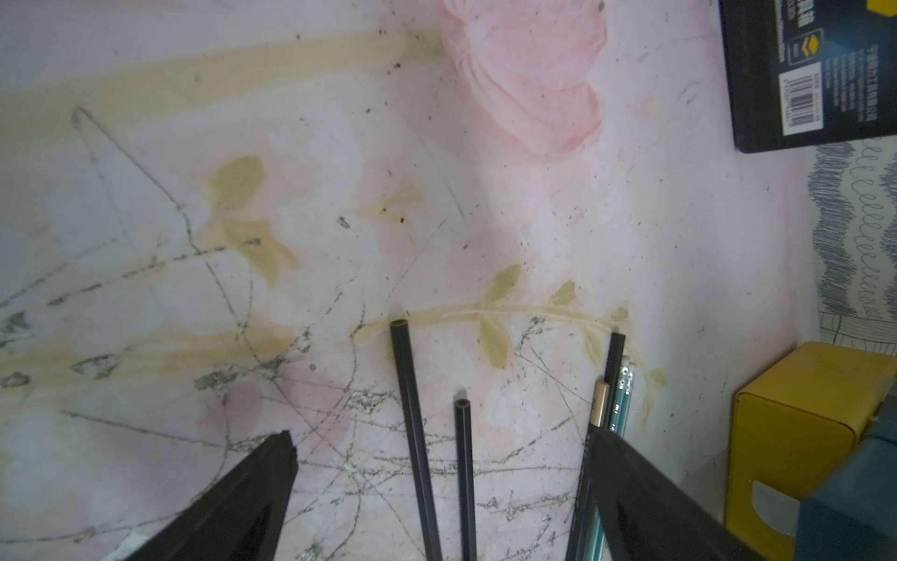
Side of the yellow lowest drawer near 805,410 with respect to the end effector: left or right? right
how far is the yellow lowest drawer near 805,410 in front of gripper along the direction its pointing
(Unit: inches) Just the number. 5.0
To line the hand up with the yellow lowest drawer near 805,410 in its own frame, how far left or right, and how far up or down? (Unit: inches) 12.1 right, 5.1 down
